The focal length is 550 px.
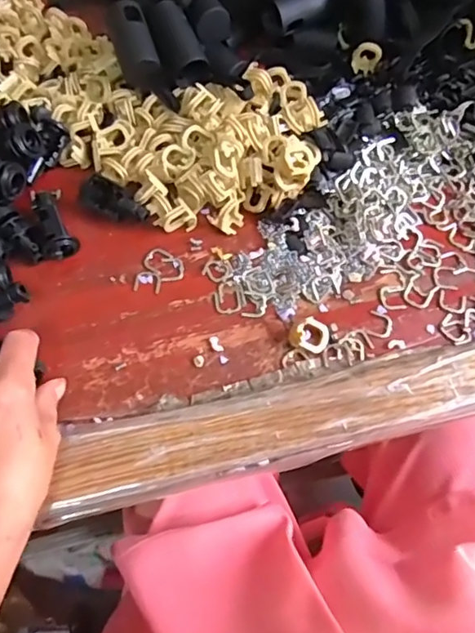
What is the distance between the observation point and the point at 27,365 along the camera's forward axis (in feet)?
1.031

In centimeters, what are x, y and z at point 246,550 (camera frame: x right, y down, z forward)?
(0.6, 16.6, 40.0)

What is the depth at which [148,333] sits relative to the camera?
0.390 metres

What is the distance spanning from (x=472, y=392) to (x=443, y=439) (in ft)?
0.404

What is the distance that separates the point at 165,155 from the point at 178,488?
24.2cm

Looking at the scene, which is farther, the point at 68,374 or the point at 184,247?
the point at 184,247

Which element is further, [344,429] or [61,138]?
[61,138]

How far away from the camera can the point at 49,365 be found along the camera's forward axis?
14.71 inches

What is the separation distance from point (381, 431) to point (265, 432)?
0.252 feet

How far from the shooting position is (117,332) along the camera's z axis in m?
0.389

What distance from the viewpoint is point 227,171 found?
15.86 inches

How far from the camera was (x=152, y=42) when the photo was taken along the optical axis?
421 mm

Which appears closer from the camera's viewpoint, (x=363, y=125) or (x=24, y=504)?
(x=24, y=504)

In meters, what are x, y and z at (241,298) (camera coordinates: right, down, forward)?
(0.003, -0.013, 0.401)

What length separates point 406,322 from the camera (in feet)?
1.322

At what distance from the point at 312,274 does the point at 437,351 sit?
103mm

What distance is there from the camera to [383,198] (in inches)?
17.02

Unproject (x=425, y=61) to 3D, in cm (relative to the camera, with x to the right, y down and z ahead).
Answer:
(15.8, -21.4, 45.7)

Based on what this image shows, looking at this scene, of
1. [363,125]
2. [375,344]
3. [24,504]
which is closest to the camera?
[24,504]

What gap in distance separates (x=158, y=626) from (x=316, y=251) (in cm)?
27.4

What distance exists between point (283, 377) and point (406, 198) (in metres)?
0.178

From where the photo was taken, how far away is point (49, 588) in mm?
917

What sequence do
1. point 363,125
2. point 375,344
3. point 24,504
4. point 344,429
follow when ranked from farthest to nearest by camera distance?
point 363,125 > point 375,344 > point 344,429 > point 24,504
